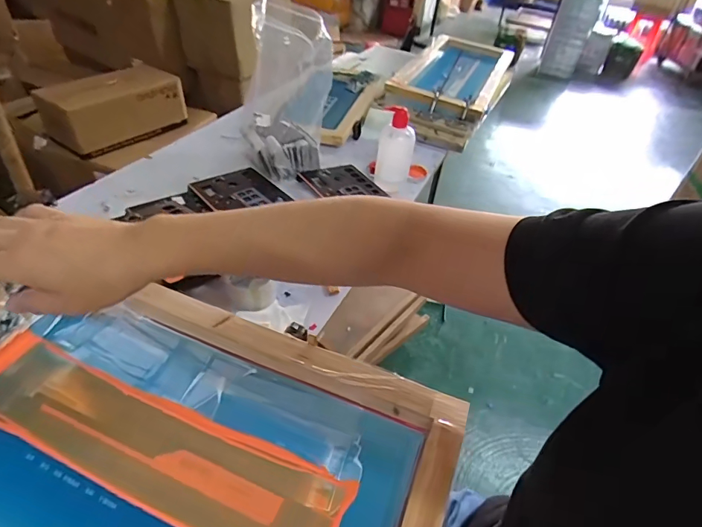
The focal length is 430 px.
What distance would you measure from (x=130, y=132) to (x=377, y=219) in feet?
4.712

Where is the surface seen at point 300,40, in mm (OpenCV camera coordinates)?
(-93, -413, 785)

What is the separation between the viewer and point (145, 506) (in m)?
0.349

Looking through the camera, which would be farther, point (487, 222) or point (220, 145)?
point (220, 145)

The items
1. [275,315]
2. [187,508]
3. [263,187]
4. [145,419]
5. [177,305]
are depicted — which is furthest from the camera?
[263,187]

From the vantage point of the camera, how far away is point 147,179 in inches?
37.67

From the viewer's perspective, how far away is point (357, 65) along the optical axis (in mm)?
1608

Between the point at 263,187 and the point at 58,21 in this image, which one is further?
the point at 58,21

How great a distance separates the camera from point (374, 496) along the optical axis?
36.2cm

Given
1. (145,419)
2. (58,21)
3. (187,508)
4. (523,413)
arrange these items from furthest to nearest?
(58,21) → (523,413) → (145,419) → (187,508)

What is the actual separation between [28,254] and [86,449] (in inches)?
6.95

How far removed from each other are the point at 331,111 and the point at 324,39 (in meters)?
0.476

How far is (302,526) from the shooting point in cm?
34.4

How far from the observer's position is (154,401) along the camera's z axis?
417 millimetres

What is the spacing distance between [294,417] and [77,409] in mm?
204

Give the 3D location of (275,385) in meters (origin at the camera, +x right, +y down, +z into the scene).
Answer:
(-0.076, 0.124, 0.437)

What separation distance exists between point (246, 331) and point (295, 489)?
162 millimetres

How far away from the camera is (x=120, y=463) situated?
373mm

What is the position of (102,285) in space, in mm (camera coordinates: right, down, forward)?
(-209, 18, 361)

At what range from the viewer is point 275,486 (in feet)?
1.199

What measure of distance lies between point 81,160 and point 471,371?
4.775ft

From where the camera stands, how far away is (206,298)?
66.2 centimetres

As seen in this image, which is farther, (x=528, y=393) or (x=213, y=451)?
(x=528, y=393)
